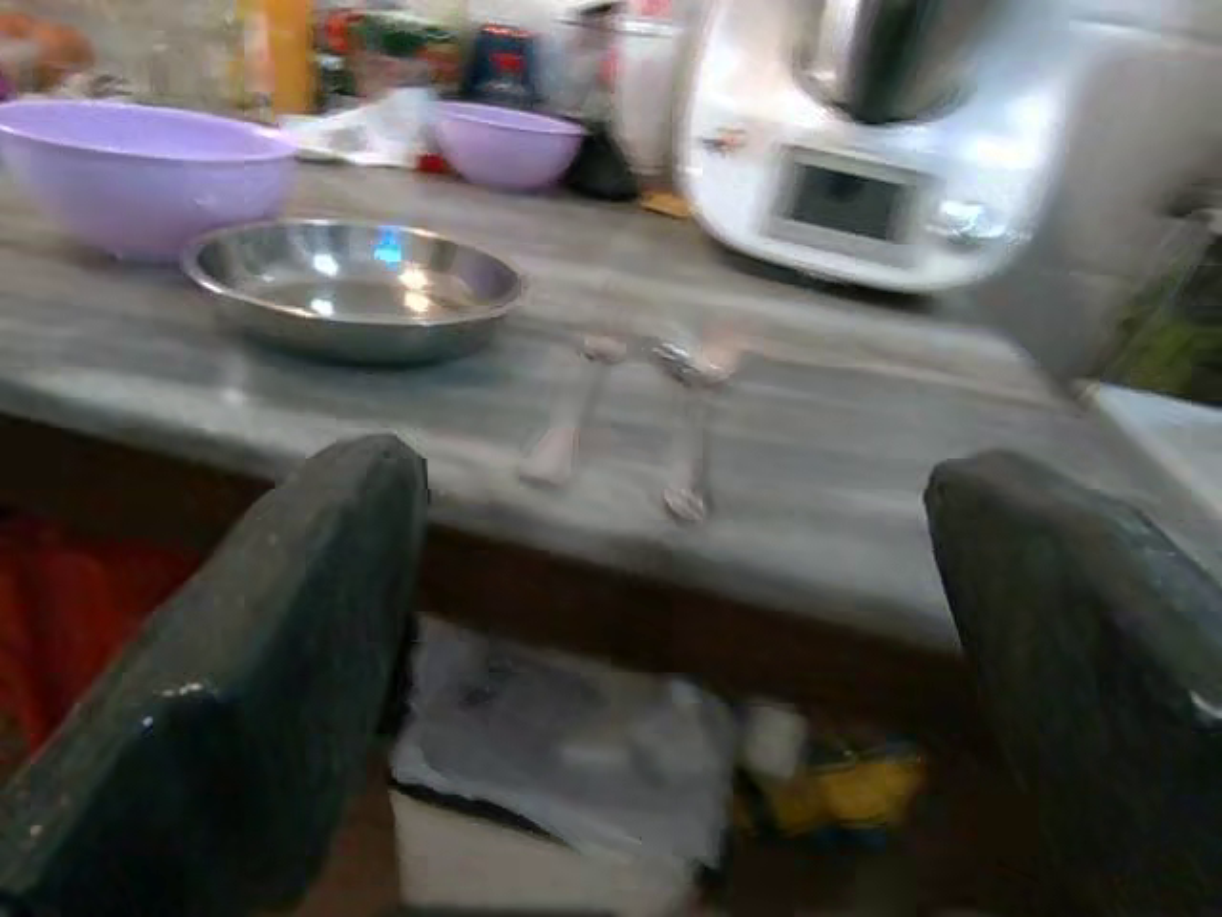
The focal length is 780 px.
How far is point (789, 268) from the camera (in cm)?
67.7
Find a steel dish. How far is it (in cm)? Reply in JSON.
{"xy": [354, 287], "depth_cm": 41.9}
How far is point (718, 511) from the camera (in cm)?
29.9
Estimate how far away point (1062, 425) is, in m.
0.450
